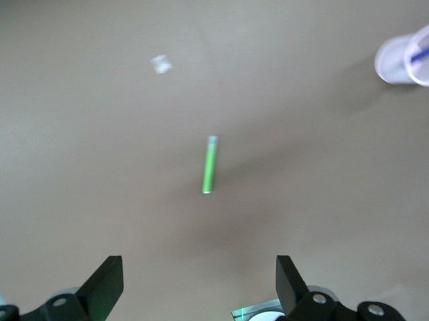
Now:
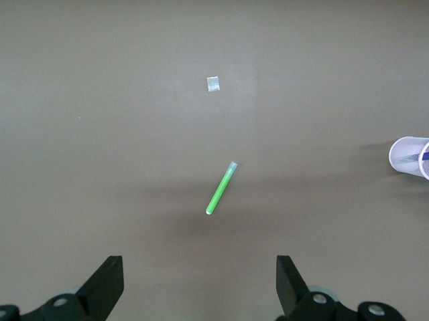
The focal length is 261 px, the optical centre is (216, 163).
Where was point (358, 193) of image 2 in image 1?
[354, 122]
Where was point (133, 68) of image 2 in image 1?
[81, 79]
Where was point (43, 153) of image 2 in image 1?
[41, 187]
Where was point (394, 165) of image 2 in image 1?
[386, 78]
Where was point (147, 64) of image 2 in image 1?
[91, 69]
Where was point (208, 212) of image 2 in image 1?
[206, 192]
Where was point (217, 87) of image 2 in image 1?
[168, 66]
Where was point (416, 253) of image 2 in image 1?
out of view
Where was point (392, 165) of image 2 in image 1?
[383, 79]
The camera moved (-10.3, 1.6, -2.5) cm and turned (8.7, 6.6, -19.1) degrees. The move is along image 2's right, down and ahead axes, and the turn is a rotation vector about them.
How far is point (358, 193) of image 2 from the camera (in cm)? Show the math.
Match in image 1: (354, 122)
Lens distortion: small
Without the rotation = (354, 122) rotated by (-8.7, -6.6, 19.1) degrees = (317, 202)
Shift in x = 317 - 358 = -41 px
Pixels from centre = 317 - 216 = 101 px
Depth = (focal length * move right - pixels from centre * move ahead) / shift = (261 * (-10.3) - 101 * (-2.5)) / (-41) = (-2688.3 - (-252.5)) / (-41) = -2435.8 / (-41) = 59.4 cm
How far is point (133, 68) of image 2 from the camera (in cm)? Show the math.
Match in image 1: (81, 79)
Lens distortion: small
Without the rotation = (81, 79) rotated by (-8.7, -6.6, 19.1) degrees = (79, 72)
Shift in x = 79 - 133 = -54 px
Pixels from centre = 79 - 216 = -137 px
Depth = (focal length * move right - pixels from centre * move ahead) / shift = (261 * (-10.3) - (-137) * (-2.5)) / (-54) = (-2688.3 - 342.5) / (-54) = -3030.8 / (-54) = 56.1 cm
